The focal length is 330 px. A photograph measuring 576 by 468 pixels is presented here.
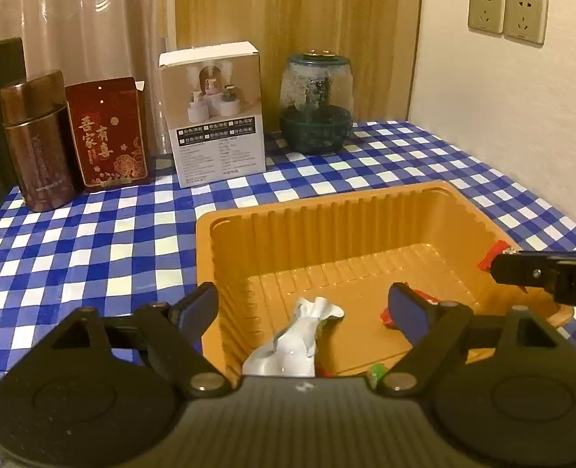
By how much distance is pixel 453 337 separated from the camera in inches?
2.93

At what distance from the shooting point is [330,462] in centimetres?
4.2

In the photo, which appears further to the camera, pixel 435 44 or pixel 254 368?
pixel 435 44

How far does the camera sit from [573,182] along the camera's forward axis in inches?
14.46

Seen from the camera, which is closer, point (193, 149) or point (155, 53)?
point (193, 149)

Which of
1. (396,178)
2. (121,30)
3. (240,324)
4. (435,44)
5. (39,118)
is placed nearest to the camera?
(240,324)

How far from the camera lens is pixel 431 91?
24.28 inches

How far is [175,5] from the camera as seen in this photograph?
40.7cm

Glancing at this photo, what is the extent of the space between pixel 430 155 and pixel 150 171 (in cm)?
48.7

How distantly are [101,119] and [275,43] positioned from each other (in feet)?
1.057

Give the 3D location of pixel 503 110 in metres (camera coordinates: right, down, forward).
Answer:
(0.384, -0.214, 0.463)

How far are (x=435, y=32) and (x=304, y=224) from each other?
1.814 feet

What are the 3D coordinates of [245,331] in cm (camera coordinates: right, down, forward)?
(-3.6, 8.1, 26.3)

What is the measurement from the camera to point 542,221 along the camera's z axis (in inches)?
15.14

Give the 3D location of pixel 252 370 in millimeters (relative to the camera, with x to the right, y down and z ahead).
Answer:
(-23, 87, 195)

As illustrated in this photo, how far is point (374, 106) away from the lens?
2.180 feet

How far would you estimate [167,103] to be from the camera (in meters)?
0.385

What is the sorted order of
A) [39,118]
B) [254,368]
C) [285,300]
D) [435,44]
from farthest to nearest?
[435,44], [39,118], [285,300], [254,368]

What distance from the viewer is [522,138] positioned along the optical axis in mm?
442

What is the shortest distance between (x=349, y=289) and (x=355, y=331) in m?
0.050

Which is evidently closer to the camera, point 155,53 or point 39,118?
point 39,118

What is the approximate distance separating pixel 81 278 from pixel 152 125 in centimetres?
31.5

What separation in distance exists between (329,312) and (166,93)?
330 millimetres
